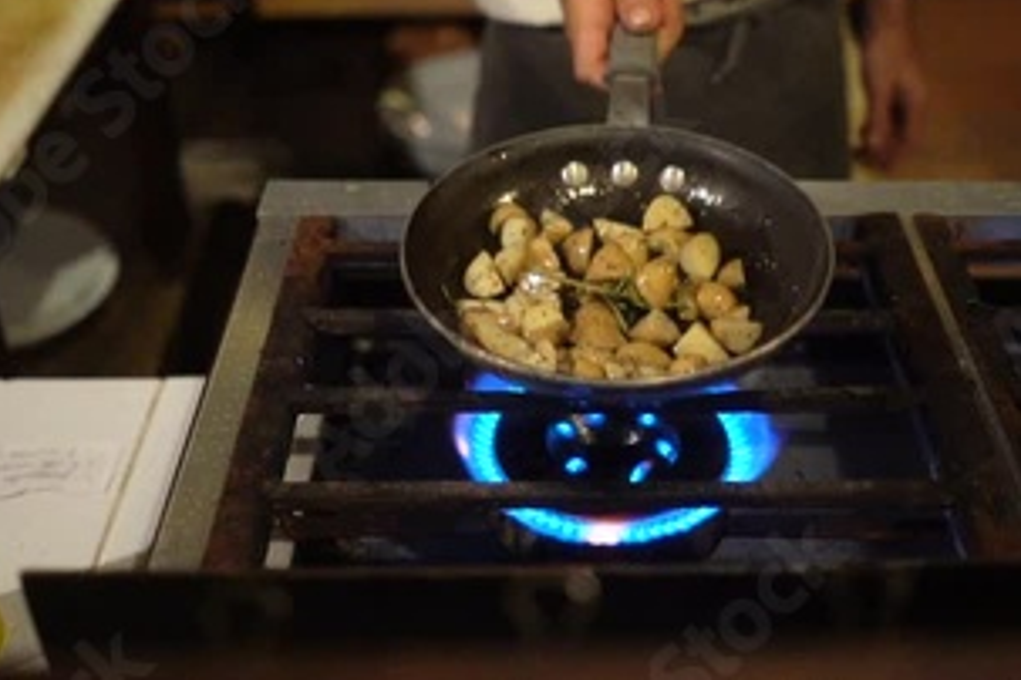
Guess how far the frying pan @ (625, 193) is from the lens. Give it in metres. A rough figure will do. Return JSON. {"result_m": 1.27}
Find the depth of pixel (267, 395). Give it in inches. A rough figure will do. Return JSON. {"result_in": 45}
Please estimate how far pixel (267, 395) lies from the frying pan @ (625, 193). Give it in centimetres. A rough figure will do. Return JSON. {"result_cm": 26}
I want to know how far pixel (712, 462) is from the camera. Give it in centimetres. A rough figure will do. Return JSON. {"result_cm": 115}
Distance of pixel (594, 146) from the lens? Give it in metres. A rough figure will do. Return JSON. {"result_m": 1.26}
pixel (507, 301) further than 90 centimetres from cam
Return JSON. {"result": true}
